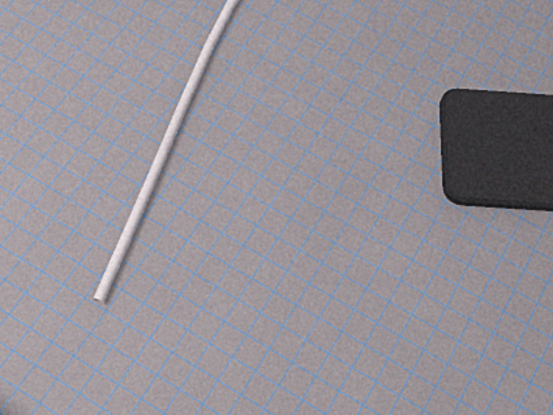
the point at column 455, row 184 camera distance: 457mm.
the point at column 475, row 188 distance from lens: 457mm.
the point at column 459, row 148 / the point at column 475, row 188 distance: 26mm.
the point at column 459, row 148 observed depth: 467mm.
